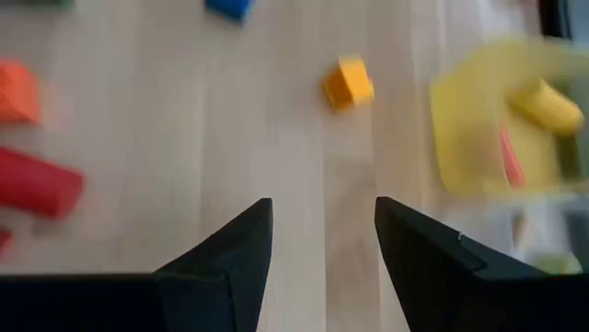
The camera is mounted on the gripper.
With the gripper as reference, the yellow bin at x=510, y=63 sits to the right.
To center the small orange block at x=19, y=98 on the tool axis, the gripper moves 6.5 inches to the left and 1.3 inches up.
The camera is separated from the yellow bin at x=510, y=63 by 10.9 inches.
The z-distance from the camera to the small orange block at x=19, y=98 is 6.5 inches.
